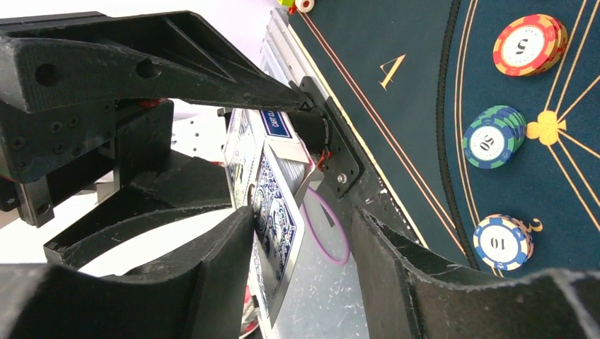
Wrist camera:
Operator: With a depth crop keeping only points farther than some threshold, which of the blue-backed card @ (280,229) or the orange-striped chip @ (526,44) could be kept while the other is removed?
Robot: the orange-striped chip
Operator: To stretch a string straight from the camera to one object, which needs the longer string, the blue-backed card @ (280,229) or the orange-striped chip @ (526,44)?
Robot: the orange-striped chip
Operator: If a cloth were dragged sideways across the view toward the right, which would be the final one it met, the blue-backed card @ (280,229) or the orange-striped chip @ (526,44)?
Robot: the orange-striped chip
Operator: To push the orange-striped chip @ (526,44) away from the blue-backed card @ (280,229), should I put my hand on the left or right side of the orange-striped chip @ (526,44), as seen from the camera?
Robot: left
